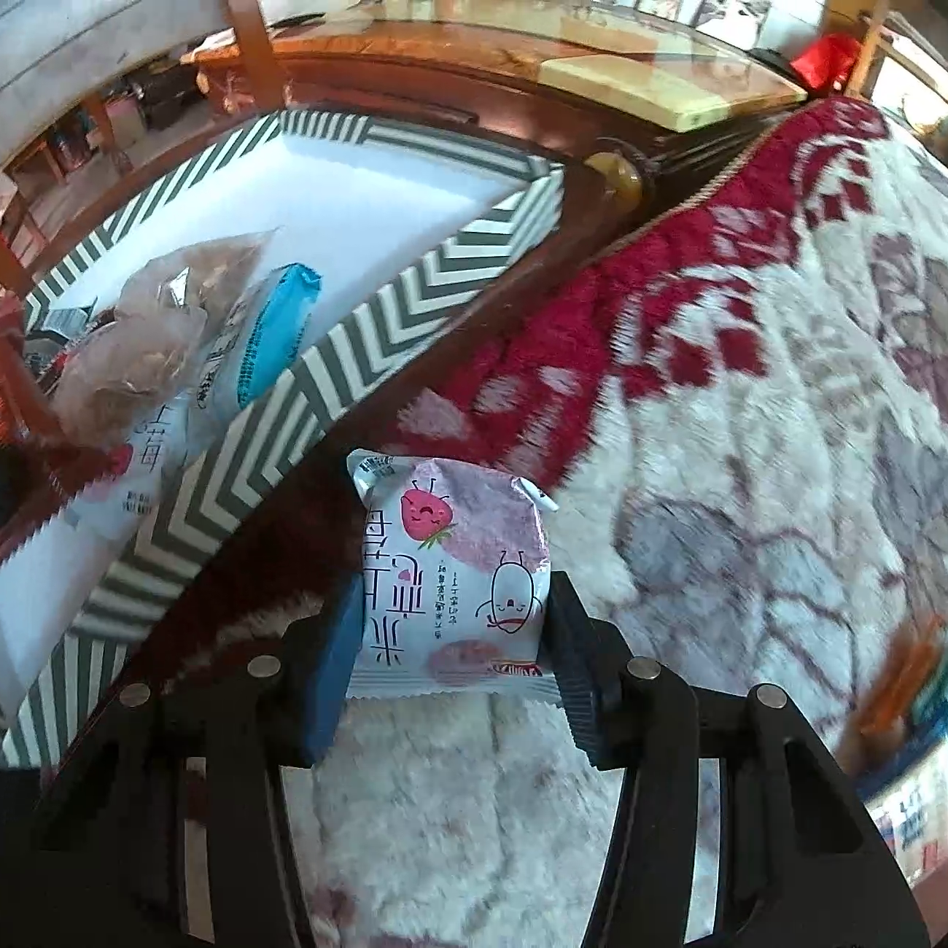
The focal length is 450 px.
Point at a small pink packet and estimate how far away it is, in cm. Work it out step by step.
Position in the image: (454, 538)
Edge pixels: (452, 460), (453, 690)
Size in the image = √((453 − 452)² + (690 − 460)²) = 230 px
Physical size ≈ 6.0 cm
Depth = focal length × physical size / size in the image = 450 × 6.0 / 230 = 11.7 cm
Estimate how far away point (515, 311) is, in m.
0.19
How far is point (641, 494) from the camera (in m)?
0.15
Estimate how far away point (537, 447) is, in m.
0.16
